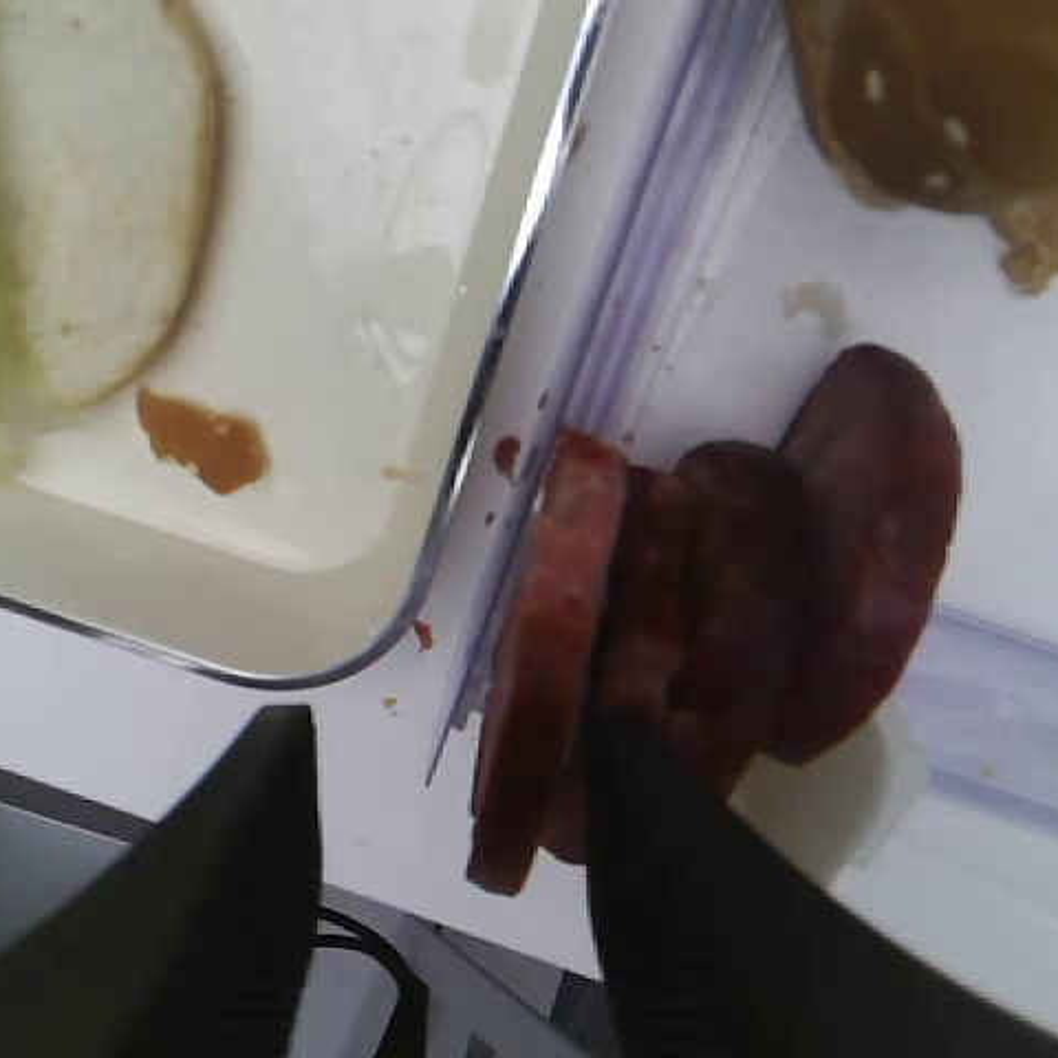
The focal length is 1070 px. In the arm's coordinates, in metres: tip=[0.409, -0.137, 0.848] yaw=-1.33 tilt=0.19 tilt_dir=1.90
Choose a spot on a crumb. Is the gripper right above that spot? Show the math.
Crumb: at (505, 452)
Spot straight below the gripper: (466, 749)
Error right in the picture ≈ -0.006 m (as if seen from straight overhead; perspective puts the point's pixel right of the landing spot)
Error up in the picture ≈ 0.010 m
Picture right, in the arm's axes = (cos(yaw), sin(yaw)) = (cos(-1.33), sin(-1.33)) = (0.238, -0.971)
Picture up, in the arm's axes = (-sin(yaw), cos(yaw)) = (0.971, 0.238)
Move = error right · picture right + error up · picture up = -0.006 · (0.238, -0.971) + 0.010 · (0.971, 0.238) = (0.008, 0.008) m
Goal = tip + move = (0.409, -0.137) + (0.008, 0.008) = (0.417, -0.129) m
Distance to move = √(0.008² + 0.008²) = 0.011 m
Lined up (within 0.02 m)? 0.011 < 0.02, so yes
